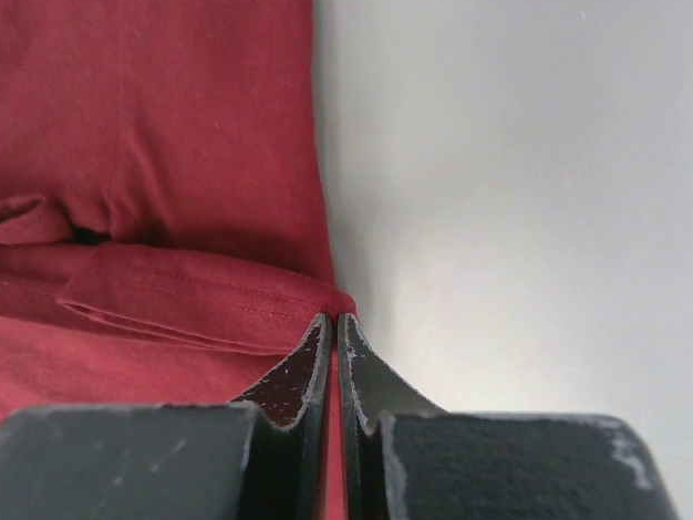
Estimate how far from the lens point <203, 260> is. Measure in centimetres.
16.8 cm
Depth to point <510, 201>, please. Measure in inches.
6.8 in
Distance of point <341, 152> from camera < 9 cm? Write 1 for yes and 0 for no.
0
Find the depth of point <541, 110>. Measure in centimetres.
16.0 cm
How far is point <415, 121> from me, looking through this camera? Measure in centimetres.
16.7 cm
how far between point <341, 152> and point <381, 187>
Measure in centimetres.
2.2 cm
